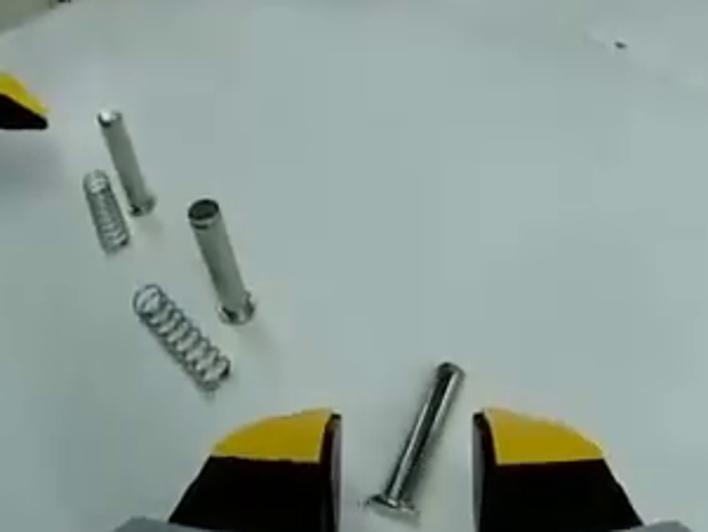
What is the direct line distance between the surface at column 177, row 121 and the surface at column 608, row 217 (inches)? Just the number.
10.5
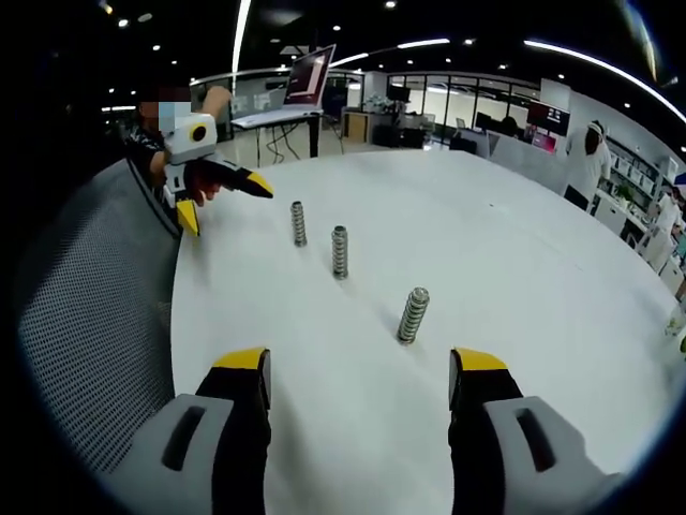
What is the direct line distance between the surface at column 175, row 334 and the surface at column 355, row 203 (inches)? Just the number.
13.8
